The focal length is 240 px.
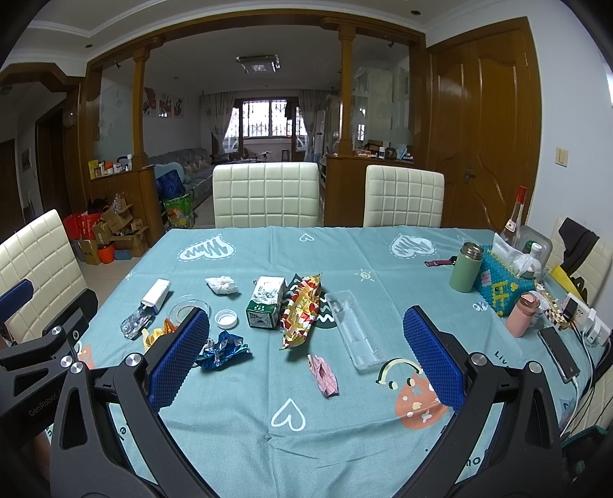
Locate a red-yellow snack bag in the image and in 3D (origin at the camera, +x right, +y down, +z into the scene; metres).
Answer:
(300, 310), at (-0.009, 0.114, 0.409)

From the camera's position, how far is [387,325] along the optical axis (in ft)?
1.288

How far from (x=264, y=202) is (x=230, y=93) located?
17.507 feet

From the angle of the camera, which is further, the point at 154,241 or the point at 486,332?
the point at 154,241

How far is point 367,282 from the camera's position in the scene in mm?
512

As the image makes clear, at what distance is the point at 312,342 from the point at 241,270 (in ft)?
0.864

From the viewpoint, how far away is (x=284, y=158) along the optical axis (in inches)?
203.32

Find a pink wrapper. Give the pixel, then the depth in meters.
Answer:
(325,375), 0.291 meters

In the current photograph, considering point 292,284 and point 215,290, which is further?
point 292,284

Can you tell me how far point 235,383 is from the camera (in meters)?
0.280

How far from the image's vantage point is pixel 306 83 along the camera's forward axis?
4.376 m

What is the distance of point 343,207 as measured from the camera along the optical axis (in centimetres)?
213.1

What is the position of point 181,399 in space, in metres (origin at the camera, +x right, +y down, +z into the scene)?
(-0.172, 0.210, 0.240)

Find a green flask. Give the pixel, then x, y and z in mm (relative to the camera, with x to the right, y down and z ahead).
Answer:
(465, 268), at (364, 51, 450)

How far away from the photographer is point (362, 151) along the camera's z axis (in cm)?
216.6

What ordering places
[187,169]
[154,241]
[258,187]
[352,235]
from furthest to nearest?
[187,169]
[154,241]
[258,187]
[352,235]

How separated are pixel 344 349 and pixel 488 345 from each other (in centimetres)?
28.3

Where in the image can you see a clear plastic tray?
(356,329)

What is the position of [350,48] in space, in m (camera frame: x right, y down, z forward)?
(0.406, -1.814, 1.572)

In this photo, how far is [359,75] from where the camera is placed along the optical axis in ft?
7.159

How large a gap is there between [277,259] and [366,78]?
2635 millimetres

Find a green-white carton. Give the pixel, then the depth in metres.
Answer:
(266,302), 0.395 metres
